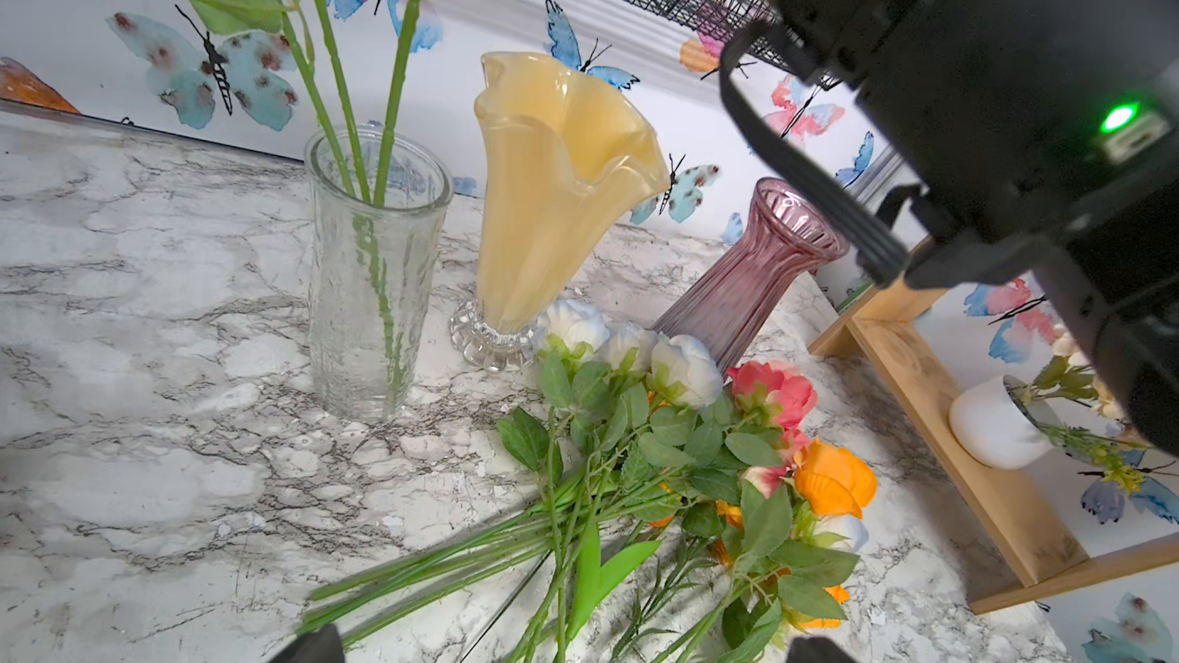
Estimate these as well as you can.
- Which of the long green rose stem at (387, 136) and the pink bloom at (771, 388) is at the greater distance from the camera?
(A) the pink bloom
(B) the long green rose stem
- (A) the pink bloom
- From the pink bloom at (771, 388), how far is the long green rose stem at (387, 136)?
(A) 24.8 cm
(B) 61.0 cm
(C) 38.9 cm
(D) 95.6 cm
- (C) 38.9 cm
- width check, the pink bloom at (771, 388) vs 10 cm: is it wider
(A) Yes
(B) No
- (B) No
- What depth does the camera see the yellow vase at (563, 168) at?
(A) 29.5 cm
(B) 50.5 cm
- (A) 29.5 cm
